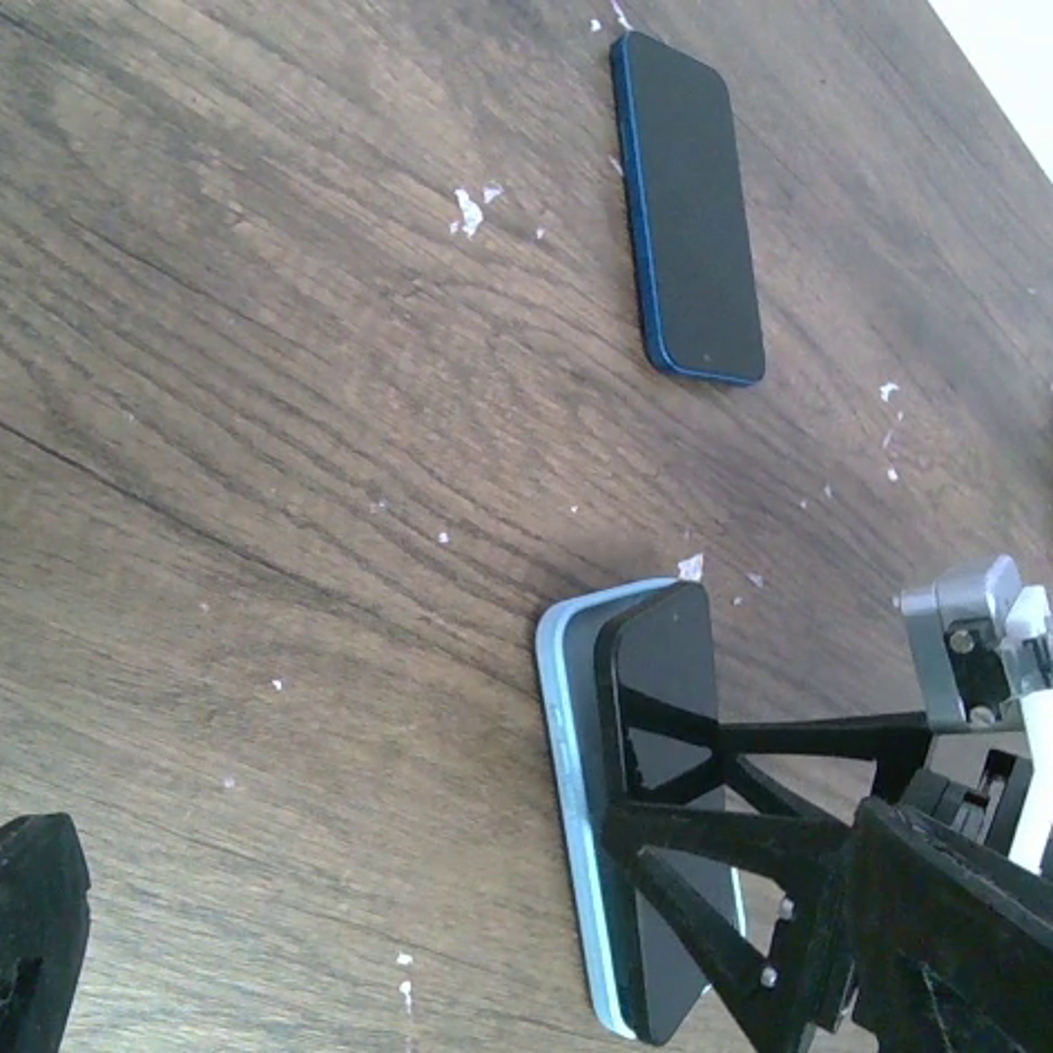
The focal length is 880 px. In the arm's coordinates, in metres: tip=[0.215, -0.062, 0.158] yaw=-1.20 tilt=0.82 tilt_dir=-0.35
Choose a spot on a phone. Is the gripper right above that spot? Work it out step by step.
Phone: pixel (657, 670)
Going straight down, the gripper lands at: (116, 759)
Gap right in the picture ≈ 0.173 m
Gap up in the picture ≈ 0.021 m
Picture right, in the arm's axes = (cos(yaw), sin(yaw)) = (cos(-1.20), sin(-1.20)) = (0.362, -0.932)
Picture up, in the arm's axes = (-sin(yaw), cos(yaw)) = (0.932, 0.362)
Move = gap right * picture right + gap up * picture up = 0.173 * (0.362, -0.932) + 0.021 * (0.932, 0.362) = (0.082, -0.154) m
Target = tip + move = (0.215, -0.062) + (0.082, -0.154) = (0.297, -0.216) m
Length of the move = sqrt(0.082^2 + (-0.154)^2) = 0.174 m
Lined up (within 0.02 m)? 0.174 >= 0.02, so no
